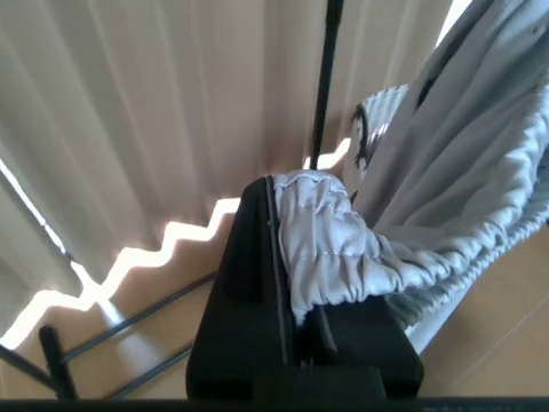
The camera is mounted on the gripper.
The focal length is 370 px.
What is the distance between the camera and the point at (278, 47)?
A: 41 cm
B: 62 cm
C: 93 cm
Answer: C
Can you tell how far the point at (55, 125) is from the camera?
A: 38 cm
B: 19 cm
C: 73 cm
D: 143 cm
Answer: C
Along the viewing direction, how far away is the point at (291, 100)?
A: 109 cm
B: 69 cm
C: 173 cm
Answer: A
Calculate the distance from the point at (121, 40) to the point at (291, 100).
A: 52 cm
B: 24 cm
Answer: A
